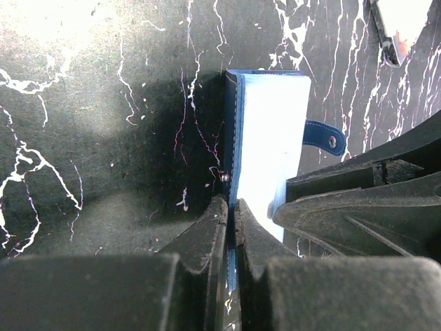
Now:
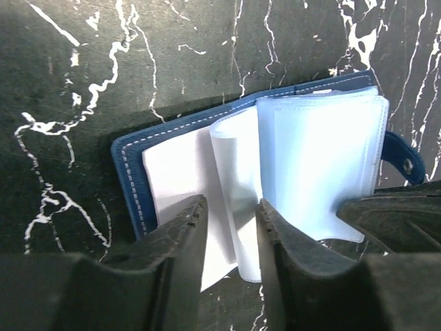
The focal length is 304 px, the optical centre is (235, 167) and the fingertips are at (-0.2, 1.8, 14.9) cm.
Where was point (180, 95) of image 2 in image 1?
[144, 65]
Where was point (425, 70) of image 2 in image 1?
[347, 62]
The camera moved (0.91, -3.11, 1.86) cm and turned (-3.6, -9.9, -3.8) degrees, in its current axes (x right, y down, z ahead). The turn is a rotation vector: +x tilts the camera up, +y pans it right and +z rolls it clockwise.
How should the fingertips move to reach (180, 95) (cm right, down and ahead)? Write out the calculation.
Same point in image 1: (144, 65)
Lens distortion: small
Without the rotation = (144, 65) rotated by (3.6, 9.9, 3.8) degrees = (205, 43)
Shift in y = 43 - 95 = -52 px
Pixels from centre = 43 - 167 = -124 px
Depth = (focal length * move down - pixels from centre * move ahead) / shift = (304 * (-3.11) - (-124) * 1.86) / (-52) = (-945.44 - (-230.64)) / (-52) = -714.8 / (-52) = 13.7 cm
Right of the camera = (x - centre x) * depth / focal length = (180 - 235) * 13.7 / 304 = -2.5 cm
Down from the camera = (y - centre y) * depth / focal length = (95 - 167) * 13.7 / 304 = -3.2 cm
Offset = (right, down, depth) - fingertips = (-2.5, -3.2, 13.7) - (-0.2, 1.8, 14.9) = (-2.3, -5.0, -1.2) cm
Between the fingers? no
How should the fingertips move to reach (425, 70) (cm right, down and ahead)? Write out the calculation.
Same point in image 1: (347, 62)
Lens distortion: small
Without the rotation = (347, 62) rotated by (3.6, 9.9, 3.8) degrees = (424, 40)
Shift in y = 40 - 70 = -30 px
Pixels from centre = 40 - 167 = -127 px
Depth = (focal length * move down - pixels from centre * move ahead) / shift = (304 * (-3.11) - (-127) * 1.86) / (-30) = (-945.44 - (-236.22)) / (-30) = -709.22 / (-30) = 23.6 cm
Right of the camera ≈ 15.0 cm
Down from the camera ≈ -7.7 cm
Offset = (right, down, depth) - fingertips = (15.0, -7.7, 23.6) - (-0.2, 1.8, 14.9) = (15.2, -9.5, 8.7) cm
Between the fingers? no
